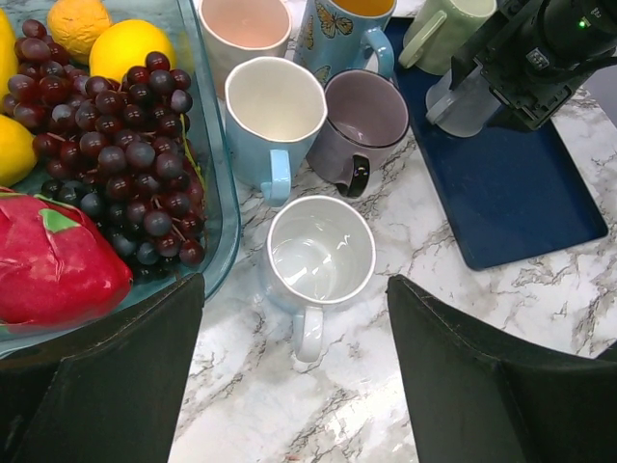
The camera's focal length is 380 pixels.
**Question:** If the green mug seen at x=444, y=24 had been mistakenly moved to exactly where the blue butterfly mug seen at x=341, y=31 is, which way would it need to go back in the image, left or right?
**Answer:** Right.

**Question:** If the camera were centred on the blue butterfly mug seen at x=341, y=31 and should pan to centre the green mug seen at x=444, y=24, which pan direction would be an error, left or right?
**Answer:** Left.

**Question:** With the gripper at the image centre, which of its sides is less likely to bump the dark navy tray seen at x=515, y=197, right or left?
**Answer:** Left.

